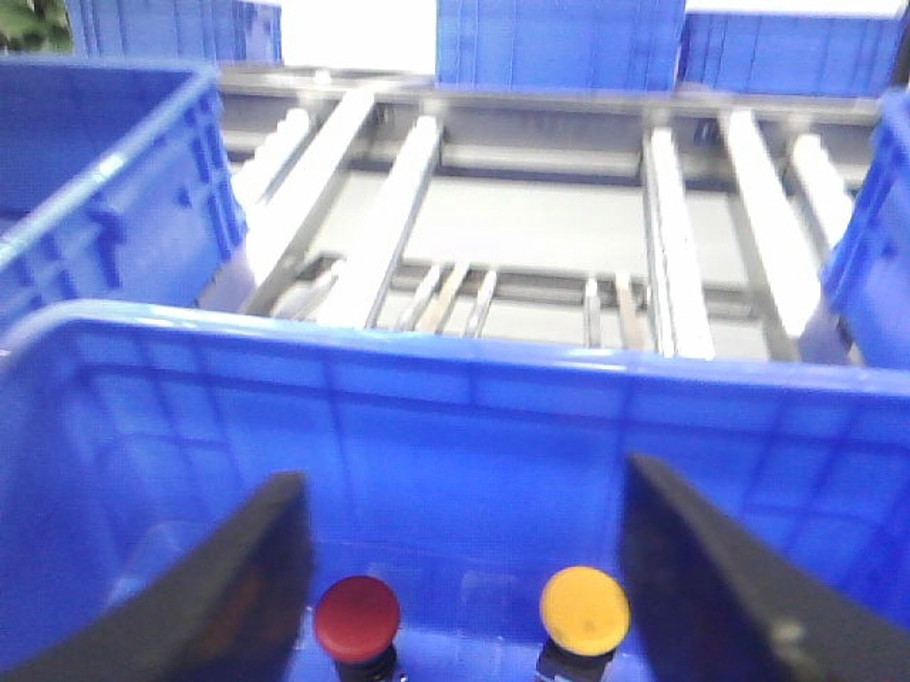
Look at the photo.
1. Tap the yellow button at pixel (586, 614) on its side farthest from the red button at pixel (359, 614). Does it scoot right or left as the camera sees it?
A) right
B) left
B) left
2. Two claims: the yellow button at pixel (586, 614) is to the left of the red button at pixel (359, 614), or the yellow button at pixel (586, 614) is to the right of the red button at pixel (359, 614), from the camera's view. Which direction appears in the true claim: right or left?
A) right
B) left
A) right
